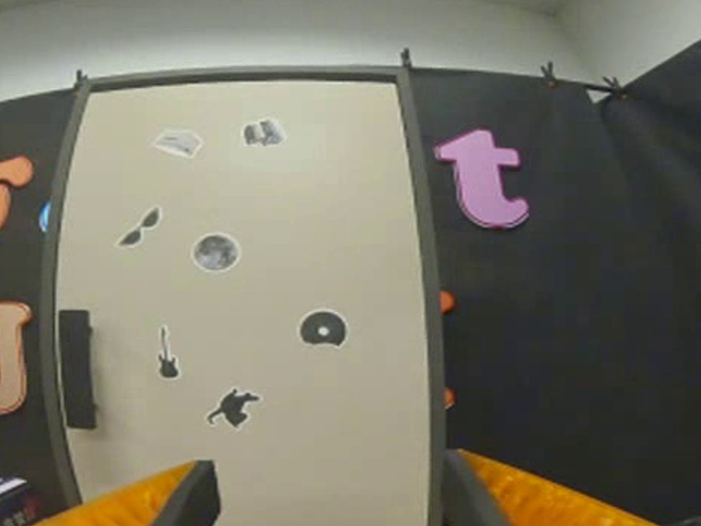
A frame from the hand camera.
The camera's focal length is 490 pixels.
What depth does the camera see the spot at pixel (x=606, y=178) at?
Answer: 106.7 centimetres.
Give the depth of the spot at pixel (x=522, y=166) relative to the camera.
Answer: 105.1 centimetres.
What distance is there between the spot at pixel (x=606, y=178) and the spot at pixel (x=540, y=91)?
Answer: 29.8 centimetres.
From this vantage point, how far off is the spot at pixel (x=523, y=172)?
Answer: 104.9 centimetres.
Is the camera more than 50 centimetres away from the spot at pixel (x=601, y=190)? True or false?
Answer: True.
